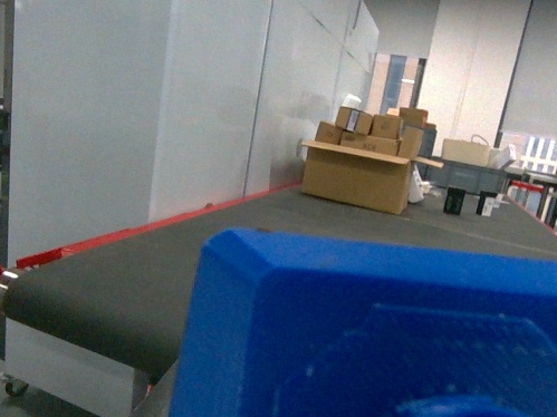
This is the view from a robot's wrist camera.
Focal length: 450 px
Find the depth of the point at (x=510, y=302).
6.4 centimetres or so.

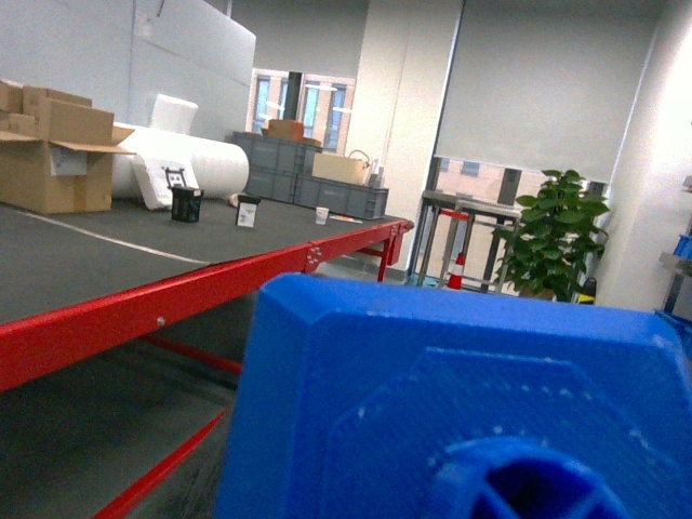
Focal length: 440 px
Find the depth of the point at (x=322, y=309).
7.1 centimetres or so.

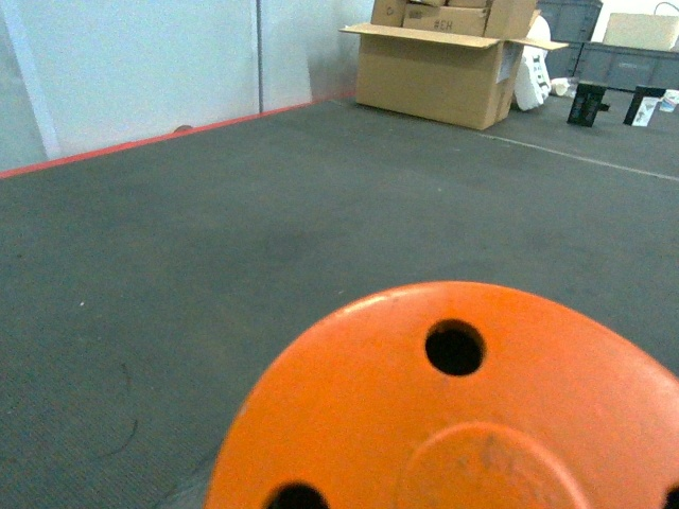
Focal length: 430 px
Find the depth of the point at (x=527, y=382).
6.9 centimetres or so.

